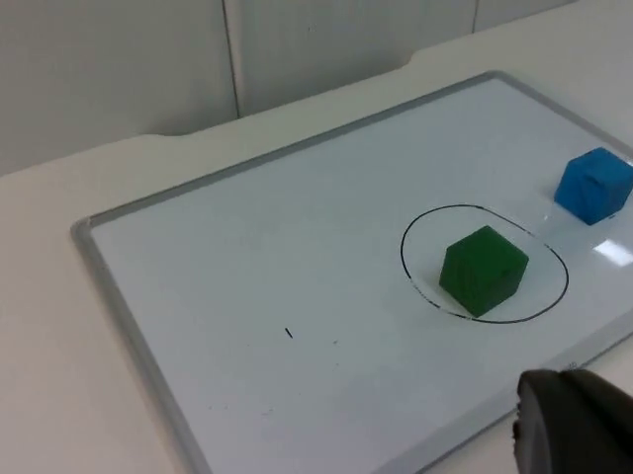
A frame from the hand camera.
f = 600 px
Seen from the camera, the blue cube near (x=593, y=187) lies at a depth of 23.4 in.
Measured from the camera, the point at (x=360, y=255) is 23.1 in away.
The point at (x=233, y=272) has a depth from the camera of 22.5 in.
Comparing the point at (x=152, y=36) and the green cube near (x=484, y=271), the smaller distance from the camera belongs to the green cube near (x=484, y=271).
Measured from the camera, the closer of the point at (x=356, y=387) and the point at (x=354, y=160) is the point at (x=356, y=387).
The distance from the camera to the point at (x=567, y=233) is 23.9 in.
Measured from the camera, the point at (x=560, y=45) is 36.1 in away.
